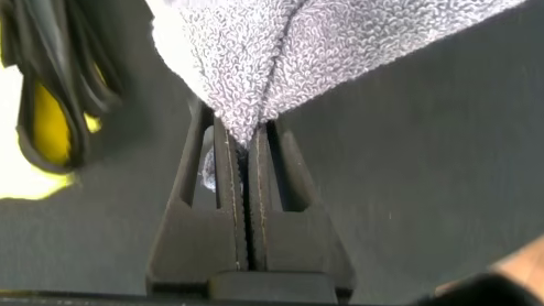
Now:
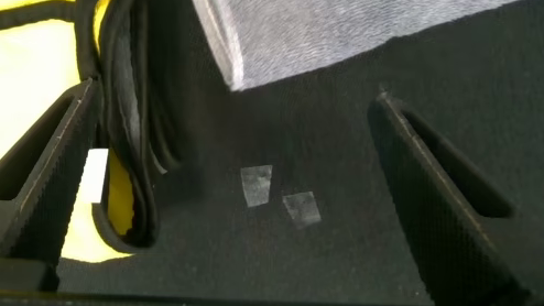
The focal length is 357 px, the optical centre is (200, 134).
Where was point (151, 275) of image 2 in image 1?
[113, 217]
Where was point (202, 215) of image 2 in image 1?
[154, 150]
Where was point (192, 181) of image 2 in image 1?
[139, 116]
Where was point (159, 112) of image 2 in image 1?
[92, 47]
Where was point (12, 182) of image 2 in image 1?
on the gripper
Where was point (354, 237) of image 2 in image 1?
[311, 159]
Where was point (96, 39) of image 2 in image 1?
out of view
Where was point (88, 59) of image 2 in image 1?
out of view
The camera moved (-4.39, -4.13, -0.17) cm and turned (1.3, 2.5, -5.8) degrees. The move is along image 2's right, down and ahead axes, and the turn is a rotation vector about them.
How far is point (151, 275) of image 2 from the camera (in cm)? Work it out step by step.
Match in image 1: (113, 217)
Lens distortion: small
With the camera's turn undone = (113, 217) rotated by (-1.3, -2.5, 5.8) degrees = (87, 216)
Parallax in x = 87 − 151 = -64 px
Pixels from centre = 87 − 200 = -113 px
Depth = (focal length × move right − pixels from centre × move ahead) / parallax = (357 × (-4.39) − (-113) × (-0.17)) / (-64) = (-1567.23 − 19.21) / (-64) = -1586.44 / (-64) = 24.8 cm
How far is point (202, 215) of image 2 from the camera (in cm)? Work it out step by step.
Match in image 1: (154, 150)
Lens distortion: small
With the camera's turn undone = (154, 150) rotated by (-1.3, -2.5, 5.8) degrees = (136, 153)
Parallax in x = 136 − 202 = -66 px
Pixels from centre = 136 − 200 = -64 px
Depth = (focal length × move right − pixels from centre × move ahead) / parallax = (357 × (-4.39) − (-64) × (-0.17)) / (-66) = (-1567.23 − 10.88) / (-66) = -1578.11 / (-66) = 23.9 cm
